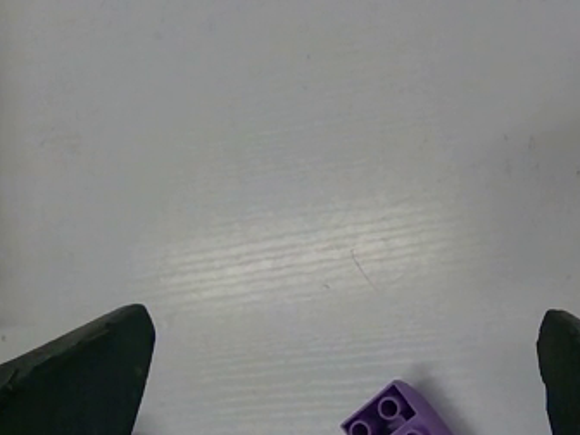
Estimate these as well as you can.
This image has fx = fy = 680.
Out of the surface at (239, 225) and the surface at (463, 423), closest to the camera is the surface at (463, 423).
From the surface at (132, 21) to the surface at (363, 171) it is 159 mm.
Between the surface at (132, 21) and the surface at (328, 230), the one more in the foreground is the surface at (328, 230).
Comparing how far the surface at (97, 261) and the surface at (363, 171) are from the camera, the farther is the surface at (97, 261).
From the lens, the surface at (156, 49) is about 369 mm away.
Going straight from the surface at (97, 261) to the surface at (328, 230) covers 133 mm.
